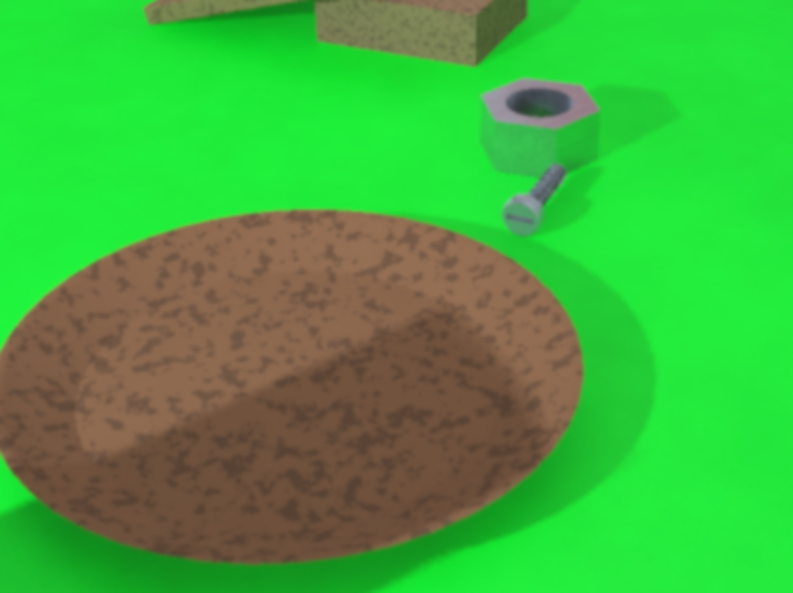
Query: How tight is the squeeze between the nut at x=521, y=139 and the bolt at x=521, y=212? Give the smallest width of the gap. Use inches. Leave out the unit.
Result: 0.2
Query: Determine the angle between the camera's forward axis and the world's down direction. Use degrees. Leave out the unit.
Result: 57
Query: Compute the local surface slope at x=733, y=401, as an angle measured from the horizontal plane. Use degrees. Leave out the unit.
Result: 0
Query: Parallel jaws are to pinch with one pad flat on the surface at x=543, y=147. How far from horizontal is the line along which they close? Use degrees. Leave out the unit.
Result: 0
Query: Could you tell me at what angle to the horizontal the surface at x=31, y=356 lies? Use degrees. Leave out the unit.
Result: 27
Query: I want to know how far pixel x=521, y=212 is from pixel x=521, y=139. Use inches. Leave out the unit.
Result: 1.4
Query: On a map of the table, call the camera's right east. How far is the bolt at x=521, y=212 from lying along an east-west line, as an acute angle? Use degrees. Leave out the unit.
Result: 64
